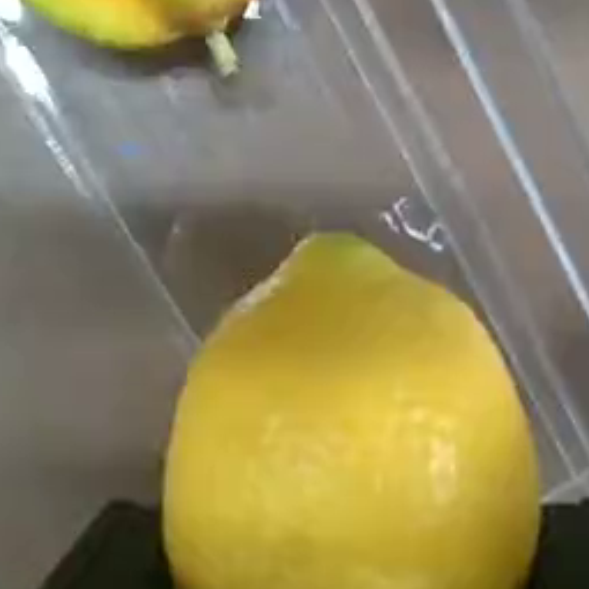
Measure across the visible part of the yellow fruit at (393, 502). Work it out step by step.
Real span ≈ 5.1 cm
Edges: (165, 502), (537, 502)
Span in pixels = 537 - 165 = 372 px
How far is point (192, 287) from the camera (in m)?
0.225
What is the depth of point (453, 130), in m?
0.241
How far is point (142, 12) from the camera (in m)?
0.175
